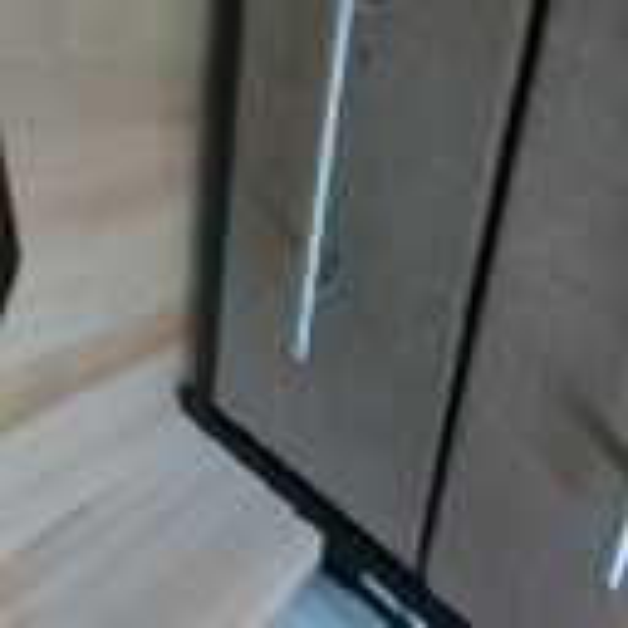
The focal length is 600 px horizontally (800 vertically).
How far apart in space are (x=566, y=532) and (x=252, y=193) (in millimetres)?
270

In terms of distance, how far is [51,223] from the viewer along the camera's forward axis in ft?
1.267

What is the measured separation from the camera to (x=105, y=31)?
0.385 m

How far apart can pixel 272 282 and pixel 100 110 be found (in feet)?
0.484

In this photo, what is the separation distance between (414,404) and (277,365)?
0.373 ft

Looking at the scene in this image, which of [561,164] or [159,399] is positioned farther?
[159,399]

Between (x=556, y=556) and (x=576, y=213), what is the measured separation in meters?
0.164

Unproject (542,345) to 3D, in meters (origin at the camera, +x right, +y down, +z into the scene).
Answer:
(0.138, 0.015, 0.369)

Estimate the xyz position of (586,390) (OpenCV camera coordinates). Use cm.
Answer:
(16.0, 3.4, 36.1)

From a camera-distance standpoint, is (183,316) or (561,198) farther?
(183,316)

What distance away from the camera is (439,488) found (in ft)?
1.397

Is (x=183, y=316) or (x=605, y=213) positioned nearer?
(x=605, y=213)

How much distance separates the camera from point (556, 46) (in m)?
0.334

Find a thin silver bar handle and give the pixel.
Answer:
(321,183)

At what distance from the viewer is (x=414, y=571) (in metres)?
0.449

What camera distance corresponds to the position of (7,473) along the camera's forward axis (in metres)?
0.404

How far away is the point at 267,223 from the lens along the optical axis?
0.449m

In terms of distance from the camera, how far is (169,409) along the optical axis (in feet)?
1.696
